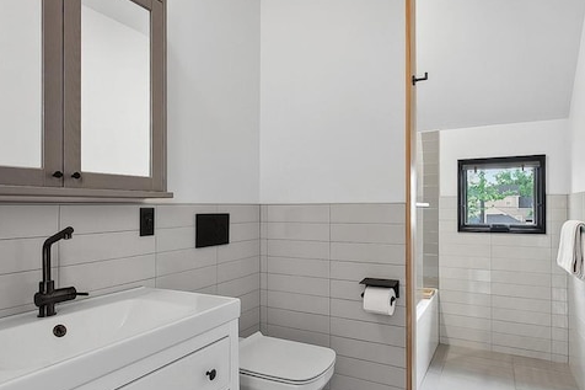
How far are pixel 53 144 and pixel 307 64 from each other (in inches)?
56.6

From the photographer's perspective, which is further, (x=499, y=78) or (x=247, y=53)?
(x=499, y=78)

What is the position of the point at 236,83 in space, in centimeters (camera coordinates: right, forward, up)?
(-30, 220, 61)

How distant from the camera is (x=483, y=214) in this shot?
11.4 ft

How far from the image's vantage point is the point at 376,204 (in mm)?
2065

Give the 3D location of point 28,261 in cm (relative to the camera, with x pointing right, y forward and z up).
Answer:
(-82, 124, -21)

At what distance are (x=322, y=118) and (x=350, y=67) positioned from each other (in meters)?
0.30

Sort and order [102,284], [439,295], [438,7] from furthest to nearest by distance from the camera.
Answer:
[439,295]
[438,7]
[102,284]

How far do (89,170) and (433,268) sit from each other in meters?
3.01

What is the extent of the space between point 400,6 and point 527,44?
1301 millimetres

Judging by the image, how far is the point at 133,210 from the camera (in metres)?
1.60

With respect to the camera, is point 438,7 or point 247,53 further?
point 438,7

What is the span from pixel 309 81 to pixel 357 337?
4.61ft

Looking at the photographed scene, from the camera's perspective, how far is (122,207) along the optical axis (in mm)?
1554

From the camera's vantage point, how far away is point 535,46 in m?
2.78

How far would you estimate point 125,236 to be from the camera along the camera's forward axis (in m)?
1.56

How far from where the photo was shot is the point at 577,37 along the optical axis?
2663 mm

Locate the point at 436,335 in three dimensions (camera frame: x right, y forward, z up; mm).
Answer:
(1233, 3415, -1199)

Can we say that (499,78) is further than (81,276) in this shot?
Yes

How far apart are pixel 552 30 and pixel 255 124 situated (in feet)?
6.75

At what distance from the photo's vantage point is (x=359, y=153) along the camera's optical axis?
2.12m

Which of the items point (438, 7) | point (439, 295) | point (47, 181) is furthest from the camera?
point (439, 295)

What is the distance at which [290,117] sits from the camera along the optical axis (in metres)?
2.31
